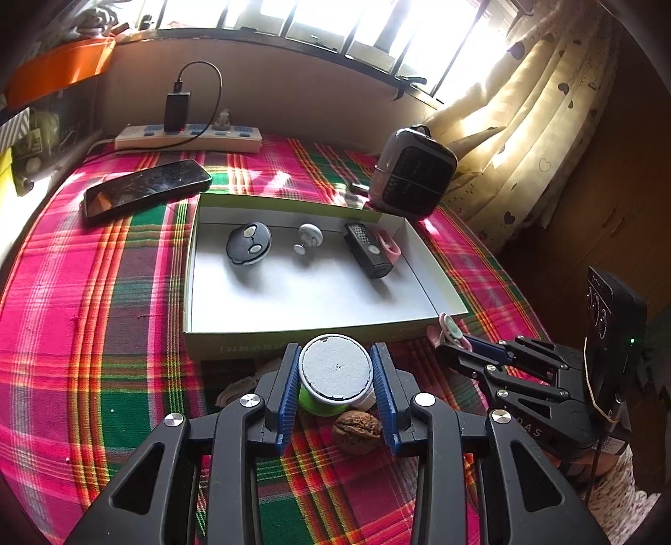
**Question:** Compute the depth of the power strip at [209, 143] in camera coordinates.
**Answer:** Looks like 13.0 inches.

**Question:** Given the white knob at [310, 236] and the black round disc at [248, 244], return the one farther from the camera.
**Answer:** the white knob

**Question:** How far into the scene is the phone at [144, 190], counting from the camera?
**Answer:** Maybe 8.4 inches.

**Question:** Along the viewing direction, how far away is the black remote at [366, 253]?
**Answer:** 10.0 inches, roughly.

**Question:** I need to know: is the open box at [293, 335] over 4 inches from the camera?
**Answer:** Yes.

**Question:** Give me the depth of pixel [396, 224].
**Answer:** That's 12.4 inches.

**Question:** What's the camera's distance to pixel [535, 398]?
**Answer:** The camera is 4.7 inches from pixel [535, 398].

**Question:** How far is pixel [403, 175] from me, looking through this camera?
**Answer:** It's roughly 13.2 inches from the lens.

